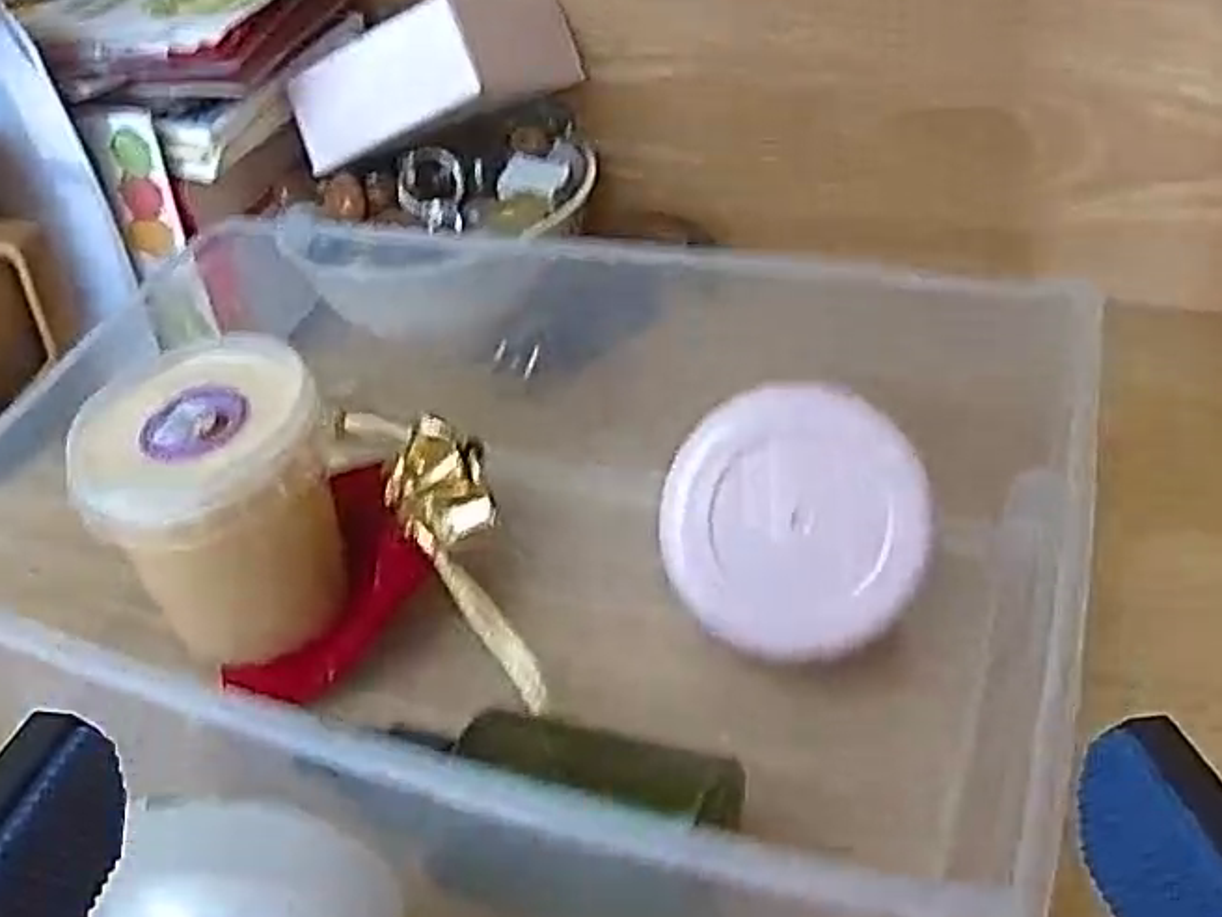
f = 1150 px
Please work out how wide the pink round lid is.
6.0cm
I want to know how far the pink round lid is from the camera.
24.4cm
